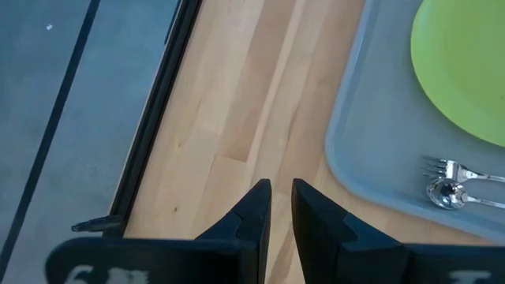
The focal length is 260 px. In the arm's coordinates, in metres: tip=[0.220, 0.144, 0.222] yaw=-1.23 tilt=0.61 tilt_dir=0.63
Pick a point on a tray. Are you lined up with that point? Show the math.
Tray: pixel (375, 120)
Where the gripper would land, going straight down: (299, 199)
Offset right in the image ≈ 0.101 m
Offset up in the image ≈ 0.097 m
Image right, in the arm's axes = (cos(yaw), sin(yaw)) = (cos(-1.23), sin(-1.23)) = (0.334, -0.942)
Image up, in the arm's axes = (-sin(yaw), cos(yaw)) = (0.942, 0.334)
Move = offset right × image right + offset up × image up = 0.101 × (0.334, -0.942) + 0.097 × (0.942, 0.334) = (0.125, -0.063) m
New position = tip + move = (0.220, 0.144) + (0.125, -0.063) = (0.345, 0.081) m
Distance to move = √(0.125² + (-0.063)²) = 0.140 m
Lined up (within 0.02 m)? 0.140 ≥ 0.02, so no
